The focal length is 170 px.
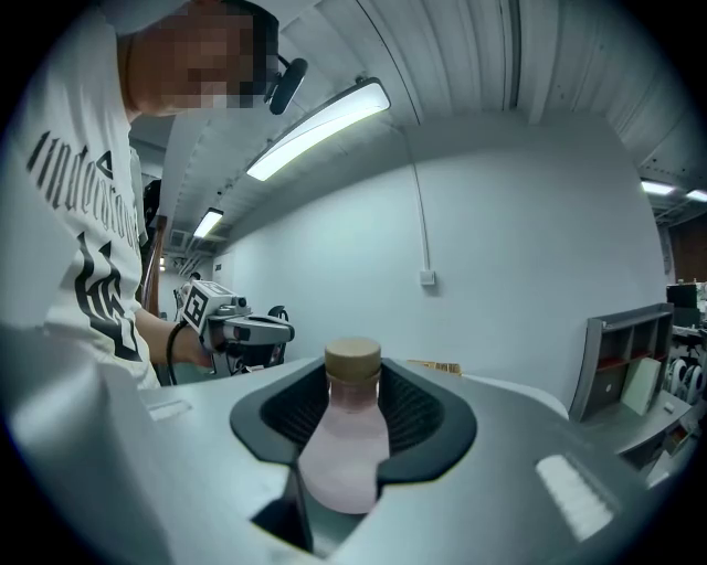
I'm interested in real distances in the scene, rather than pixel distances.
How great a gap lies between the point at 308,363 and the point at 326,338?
139.9 centimetres

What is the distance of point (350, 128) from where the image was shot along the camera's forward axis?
45.79 inches

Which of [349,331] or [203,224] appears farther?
[203,224]

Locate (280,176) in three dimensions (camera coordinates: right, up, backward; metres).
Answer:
(-0.900, 1.251, -1.726)

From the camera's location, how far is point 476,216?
0.869 meters

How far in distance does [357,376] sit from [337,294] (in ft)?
4.221

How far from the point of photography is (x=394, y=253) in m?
1.136

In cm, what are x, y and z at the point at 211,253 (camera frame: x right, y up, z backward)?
(-357.4, 66.1, -339.5)

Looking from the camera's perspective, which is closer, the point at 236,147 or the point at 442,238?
the point at 442,238

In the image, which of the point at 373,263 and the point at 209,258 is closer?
the point at 373,263

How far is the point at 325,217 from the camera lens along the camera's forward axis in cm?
150.4

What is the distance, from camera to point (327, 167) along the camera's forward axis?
1.560 metres

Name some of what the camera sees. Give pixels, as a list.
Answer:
- small bottle (345, 441)

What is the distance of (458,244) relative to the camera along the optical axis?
92.3cm

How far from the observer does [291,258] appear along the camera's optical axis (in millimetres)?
1723

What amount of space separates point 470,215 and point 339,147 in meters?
1.341

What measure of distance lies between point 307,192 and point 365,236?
0.959 meters

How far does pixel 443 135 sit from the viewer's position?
0.969 m
